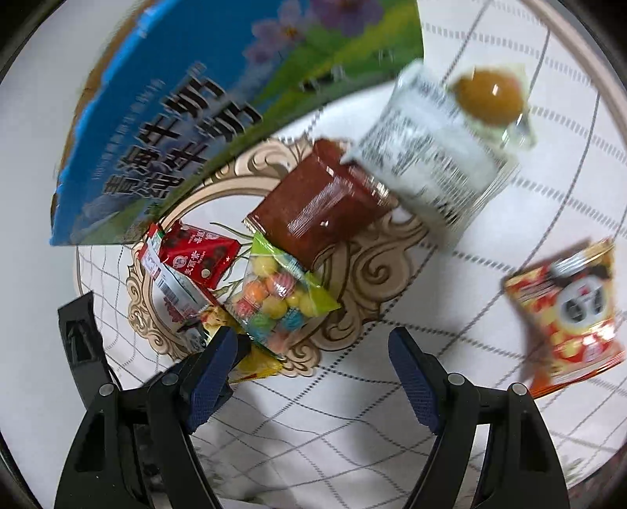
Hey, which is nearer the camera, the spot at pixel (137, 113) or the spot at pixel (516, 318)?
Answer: The spot at pixel (137, 113)
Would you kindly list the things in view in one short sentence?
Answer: There are several small snack and candy packets, a large blue and green package, a patterned white surface and black gripper fingers.
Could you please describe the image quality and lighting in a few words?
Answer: Fairly bright, slightly soft, with some glare
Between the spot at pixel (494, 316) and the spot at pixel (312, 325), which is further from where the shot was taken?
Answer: The spot at pixel (312, 325)
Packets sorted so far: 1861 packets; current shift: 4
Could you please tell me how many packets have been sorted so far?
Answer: 1861 packets
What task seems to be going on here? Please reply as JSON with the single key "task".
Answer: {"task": "picking up or sorting small snack packets"}
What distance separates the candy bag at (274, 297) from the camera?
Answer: 16.1 cm
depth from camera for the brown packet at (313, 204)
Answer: 14.7 cm
